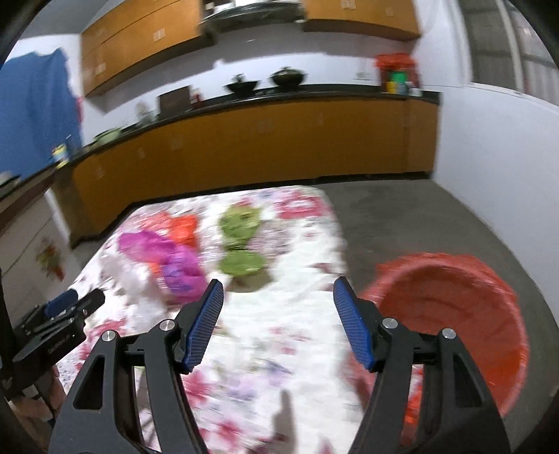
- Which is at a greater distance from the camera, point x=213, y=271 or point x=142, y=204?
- Point x=142, y=204
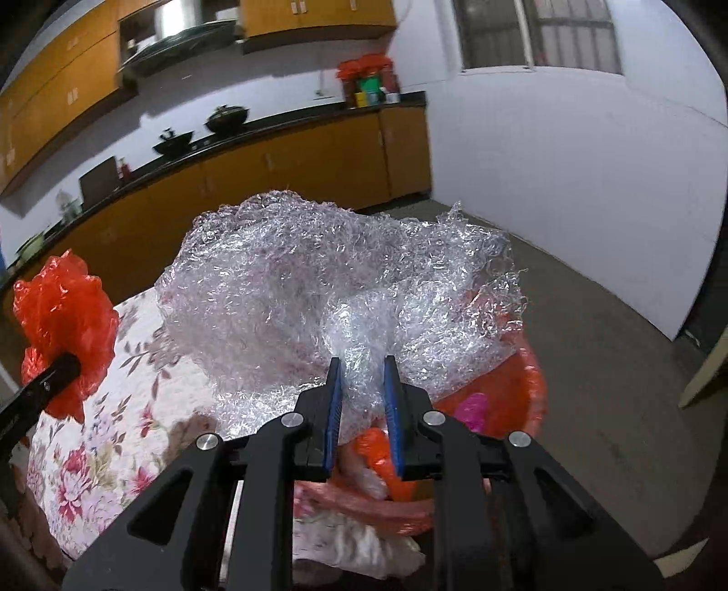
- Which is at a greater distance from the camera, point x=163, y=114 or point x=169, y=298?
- Point x=163, y=114
